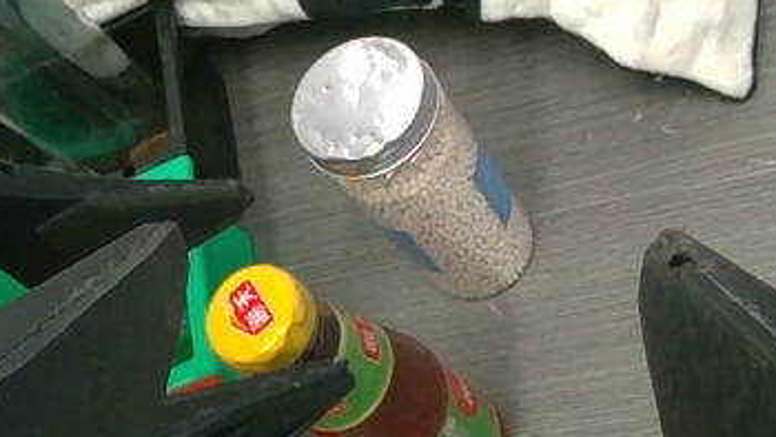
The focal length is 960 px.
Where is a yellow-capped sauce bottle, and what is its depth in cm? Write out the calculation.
Pixel: (411, 427)
Edges: (317, 432), (398, 333)
Span in pixels = √((398 - 317)² + (432 - 333)²) = 128 px
Real span ≈ 4.4 cm
Depth = focal length × real span / span in pixels = 960 × 4.4 / 128 = 33.0 cm
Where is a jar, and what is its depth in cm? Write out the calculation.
Pixel: (384, 134)
Edges: (370, 216), (464, 122)
Span in pixels = √((464 - 370)² + (216 - 122)²) = 133 px
Real span ≈ 5.4 cm
Depth = focal length × real span / span in pixels = 960 × 5.4 / 133 = 39.0 cm
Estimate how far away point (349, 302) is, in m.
0.50
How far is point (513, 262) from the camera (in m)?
0.46
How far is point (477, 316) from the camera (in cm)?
47.1
